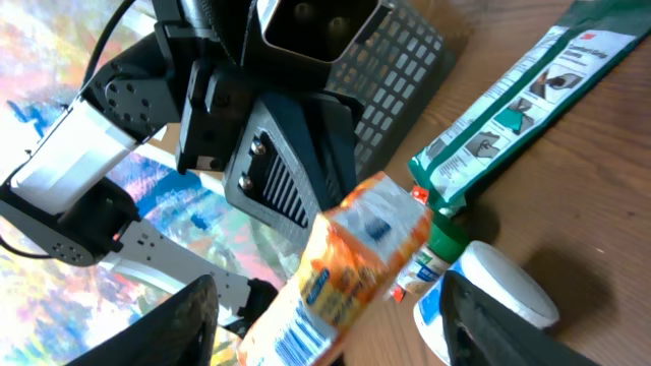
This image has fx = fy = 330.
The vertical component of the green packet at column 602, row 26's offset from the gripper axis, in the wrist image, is 3 inches up.
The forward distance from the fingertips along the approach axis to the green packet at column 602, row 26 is 12 inches.
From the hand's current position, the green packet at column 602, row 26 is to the right.
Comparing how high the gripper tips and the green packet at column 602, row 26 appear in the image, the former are lower.
